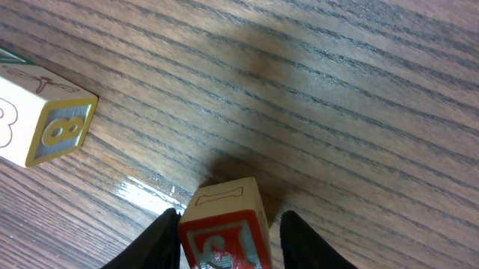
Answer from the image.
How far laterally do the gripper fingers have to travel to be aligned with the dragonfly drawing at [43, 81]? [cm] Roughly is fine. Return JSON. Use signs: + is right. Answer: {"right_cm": -8}
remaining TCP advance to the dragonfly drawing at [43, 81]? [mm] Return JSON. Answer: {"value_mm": 26}
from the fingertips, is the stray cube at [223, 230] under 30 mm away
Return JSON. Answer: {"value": true}
